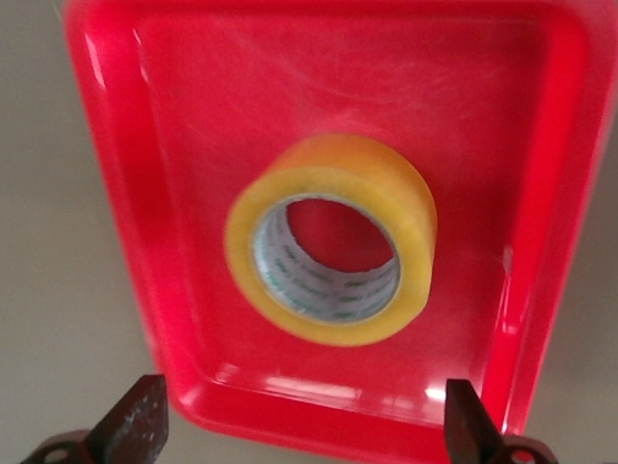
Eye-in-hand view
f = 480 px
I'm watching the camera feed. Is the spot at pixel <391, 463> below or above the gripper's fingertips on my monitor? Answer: In the image, the spot at pixel <391, 463> is below the gripper's fingertips.
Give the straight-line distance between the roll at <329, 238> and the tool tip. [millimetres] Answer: Close to 147 millimetres.
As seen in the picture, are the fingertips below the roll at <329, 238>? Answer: Yes.
